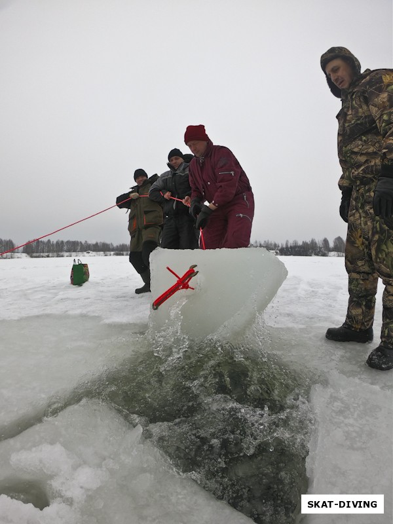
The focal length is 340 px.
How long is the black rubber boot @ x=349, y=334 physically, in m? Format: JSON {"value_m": 0.28}
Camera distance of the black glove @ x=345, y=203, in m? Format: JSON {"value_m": 2.27}
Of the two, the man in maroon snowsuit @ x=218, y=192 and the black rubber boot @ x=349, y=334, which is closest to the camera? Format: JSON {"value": "black rubber boot"}
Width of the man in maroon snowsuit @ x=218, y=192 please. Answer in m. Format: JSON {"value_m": 0.48}
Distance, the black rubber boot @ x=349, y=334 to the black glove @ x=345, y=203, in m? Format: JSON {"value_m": 0.85}
